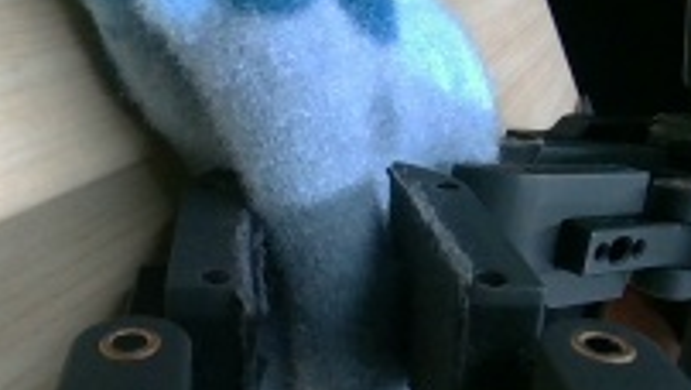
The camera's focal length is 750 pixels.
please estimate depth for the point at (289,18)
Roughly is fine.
Maybe 8 cm.
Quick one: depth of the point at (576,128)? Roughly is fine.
Depth: 20 cm.
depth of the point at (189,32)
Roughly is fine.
8 cm or so.
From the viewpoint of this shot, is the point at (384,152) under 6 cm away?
No
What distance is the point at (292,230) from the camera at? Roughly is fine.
Somewhere near 8 cm.
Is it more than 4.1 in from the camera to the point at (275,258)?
No
